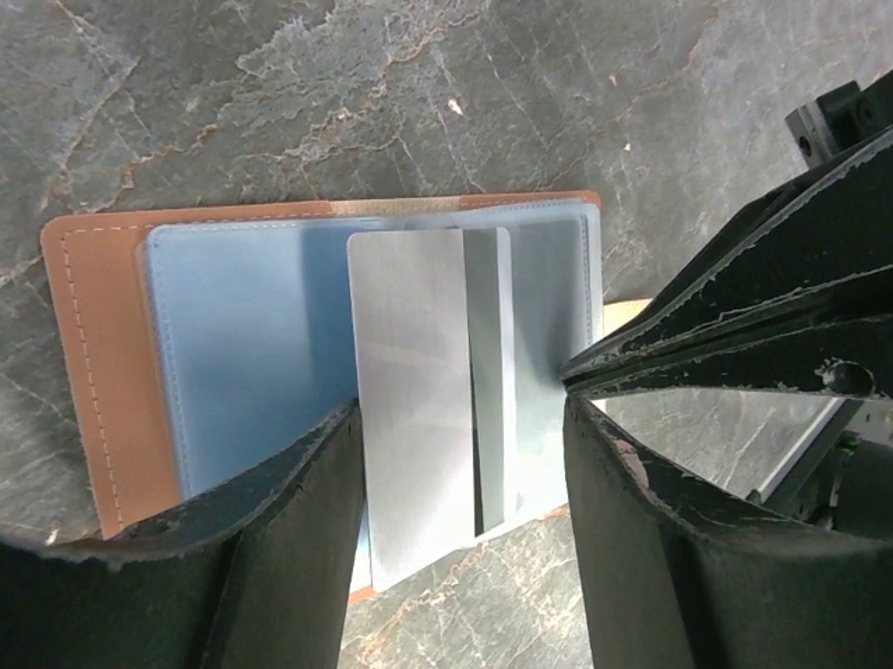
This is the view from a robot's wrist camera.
Q1. What's the fingertip-to-target distance if the target is the silver card located at (408, 404), in m? Tell me briefly.
A1. 0.014 m, roughly.

Q2. How far would my fingertips travel in a straight line to get to the card holder located at (101, 363), in m? Tell me briefly.
A2. Approximately 0.080 m.

